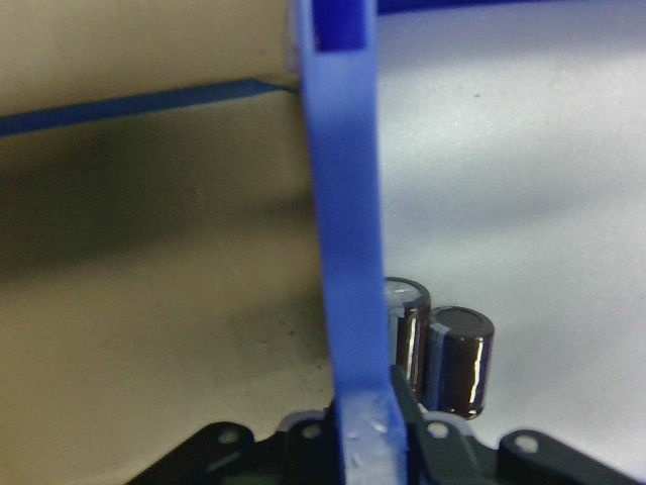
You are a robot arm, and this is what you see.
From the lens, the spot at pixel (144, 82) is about 236 mm away.
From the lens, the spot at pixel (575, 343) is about 334 mm away.
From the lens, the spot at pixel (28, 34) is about 219 mm away.
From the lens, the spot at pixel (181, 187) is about 256 mm away.
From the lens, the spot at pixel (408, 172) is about 268 mm away.
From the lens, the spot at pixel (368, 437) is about 106 mm away.
